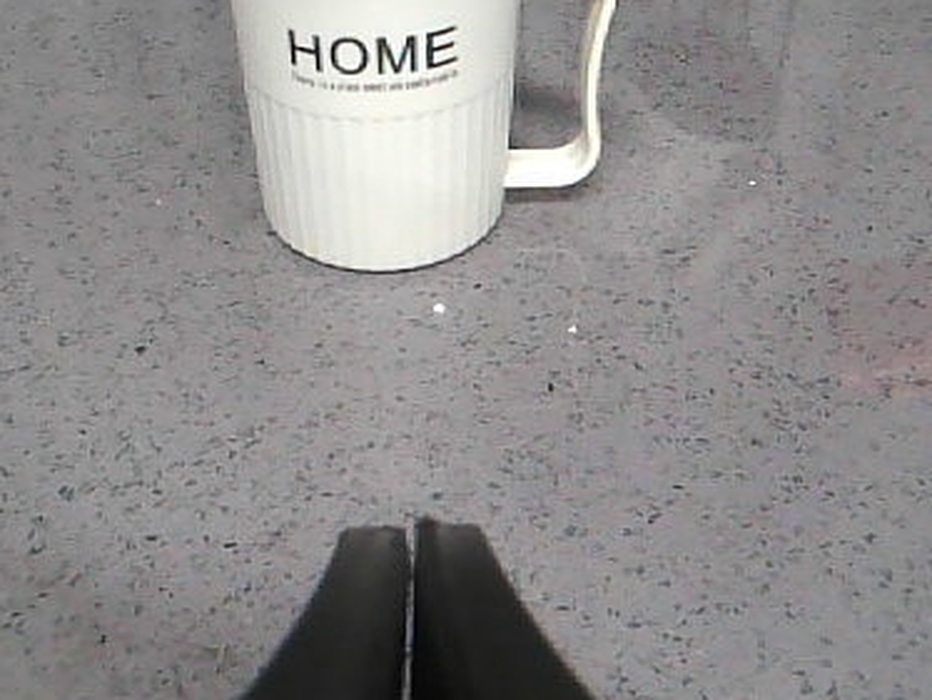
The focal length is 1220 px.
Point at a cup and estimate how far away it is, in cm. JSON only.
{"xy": [422, 85], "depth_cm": 32.7}
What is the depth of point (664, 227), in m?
0.382
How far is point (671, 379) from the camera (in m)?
0.329
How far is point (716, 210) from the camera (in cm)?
38.8
